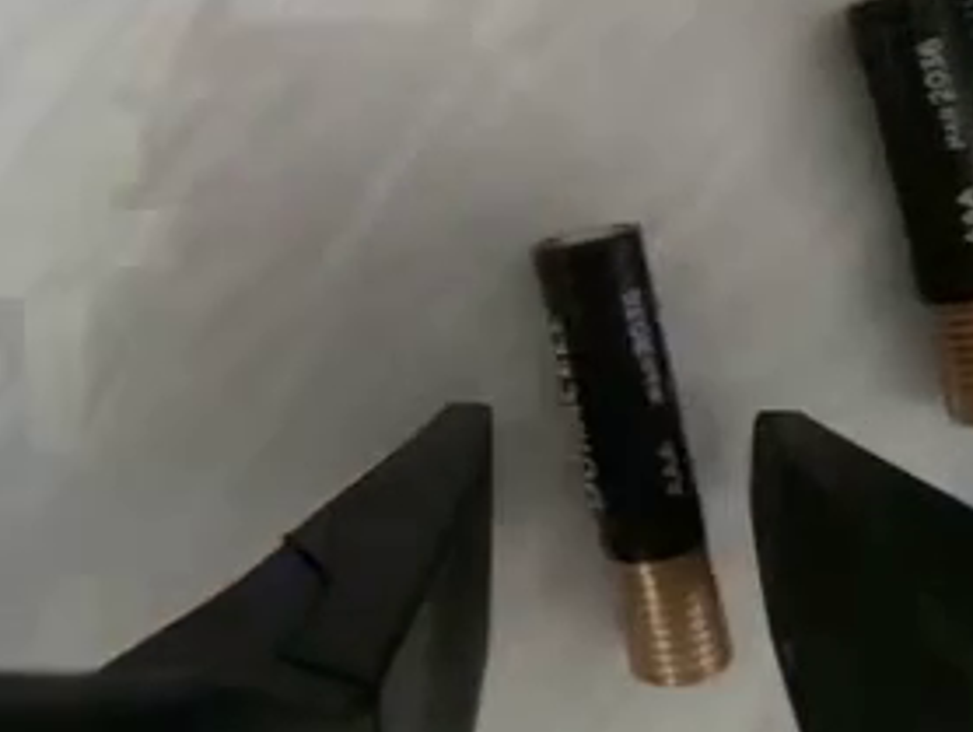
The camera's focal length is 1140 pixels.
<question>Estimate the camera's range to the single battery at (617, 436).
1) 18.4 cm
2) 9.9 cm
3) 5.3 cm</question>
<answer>2</answer>
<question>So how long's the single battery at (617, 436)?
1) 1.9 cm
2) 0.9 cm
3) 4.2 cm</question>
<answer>3</answer>
